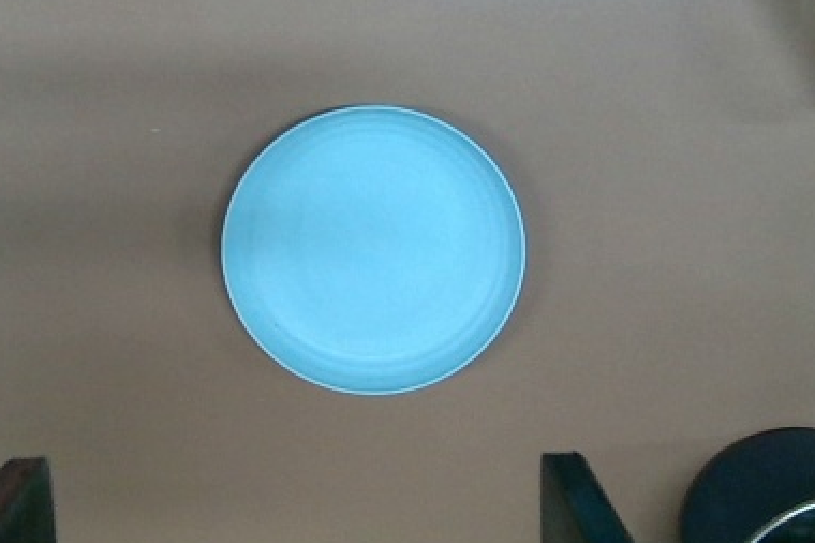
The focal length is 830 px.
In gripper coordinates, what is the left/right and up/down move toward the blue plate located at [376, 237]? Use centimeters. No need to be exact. right by 3 cm and down by 4 cm
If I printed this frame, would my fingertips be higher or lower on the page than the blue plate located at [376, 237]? lower
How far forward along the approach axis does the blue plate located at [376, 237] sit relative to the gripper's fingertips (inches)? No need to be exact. approximately 16 in
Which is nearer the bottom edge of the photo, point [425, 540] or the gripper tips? point [425, 540]
